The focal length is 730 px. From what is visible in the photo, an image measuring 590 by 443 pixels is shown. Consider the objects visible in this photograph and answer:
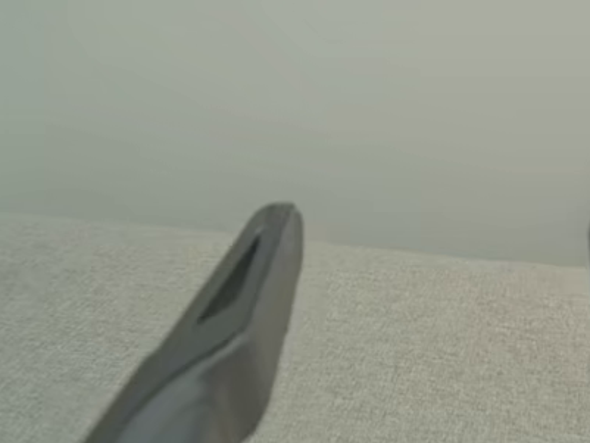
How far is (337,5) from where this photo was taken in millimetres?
630

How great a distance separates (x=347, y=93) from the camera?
669 mm

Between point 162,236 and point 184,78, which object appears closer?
point 162,236

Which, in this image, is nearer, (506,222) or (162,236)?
(162,236)

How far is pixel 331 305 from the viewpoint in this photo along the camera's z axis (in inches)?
16.16

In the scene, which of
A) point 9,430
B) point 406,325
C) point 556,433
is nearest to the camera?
point 556,433

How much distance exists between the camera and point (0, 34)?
79.2 cm

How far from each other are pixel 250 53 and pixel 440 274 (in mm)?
339

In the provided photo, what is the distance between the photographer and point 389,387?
13.43 inches

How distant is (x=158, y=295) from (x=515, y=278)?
0.690ft

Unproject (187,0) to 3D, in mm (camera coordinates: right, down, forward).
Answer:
(-100, -207, 687)

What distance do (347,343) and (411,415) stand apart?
0.200 ft

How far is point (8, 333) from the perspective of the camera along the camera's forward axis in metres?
0.41

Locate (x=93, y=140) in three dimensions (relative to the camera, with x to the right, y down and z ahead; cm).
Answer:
(-21.3, -8.7, 81.3)

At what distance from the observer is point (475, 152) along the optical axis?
648 mm

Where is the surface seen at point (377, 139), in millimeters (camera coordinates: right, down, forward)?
(78, -77, 680)

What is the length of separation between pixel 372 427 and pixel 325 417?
0.02 meters

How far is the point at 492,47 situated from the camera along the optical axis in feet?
1.95

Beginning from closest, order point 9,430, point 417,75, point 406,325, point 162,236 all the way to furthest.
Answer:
point 9,430 < point 406,325 < point 162,236 < point 417,75

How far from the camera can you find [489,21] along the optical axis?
23.05 inches

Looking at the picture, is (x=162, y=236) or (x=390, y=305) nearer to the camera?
(x=390, y=305)

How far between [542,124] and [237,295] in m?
0.57

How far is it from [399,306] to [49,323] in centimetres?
18.8
